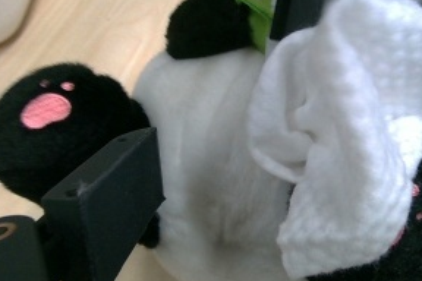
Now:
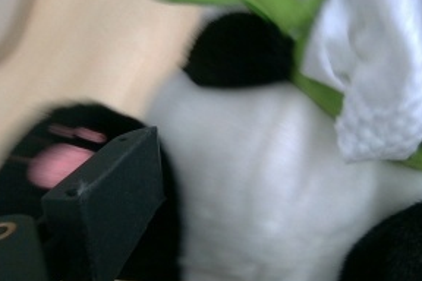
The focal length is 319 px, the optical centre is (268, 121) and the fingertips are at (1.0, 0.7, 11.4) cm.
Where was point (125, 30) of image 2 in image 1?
[126, 20]
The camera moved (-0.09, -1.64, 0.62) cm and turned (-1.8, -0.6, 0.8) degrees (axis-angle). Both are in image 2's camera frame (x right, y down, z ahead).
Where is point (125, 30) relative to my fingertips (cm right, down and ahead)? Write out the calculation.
Same point in image 1: (126, 20)
Lens distortion: small
Corrected for the turn = (126, 20) rotated by (1.8, 0.6, -0.8) degrees = (127, 11)
Disparity in y = 11 - 30 = -19 px
Pixels from centre = 11 - 121 = -110 px
Depth = (focal length * move down - pixels from centre * move ahead) / disparity = (319 * (-1.64) - (-110) * 0.62) / (-19) = (-523.16 - (-68.2)) / (-19) = -454.96 / (-19) = 23.9 cm
Right of the camera = (x - centre x) * depth / focal length = (125 - 268) * 23.9 / 319 = -10.7 cm
Down from the camera = (y - centre y) * depth / focal length = (30 - 121) * 23.9 / 319 = -6.8 cm
Offset = (right, down, depth) - fingertips = (-10.7, -6.8, 23.9) - (1.0, 0.7, 11.4) = (-11.7, -7.5, 12.5) cm
If I closed now, would that point be between the fingertips? no
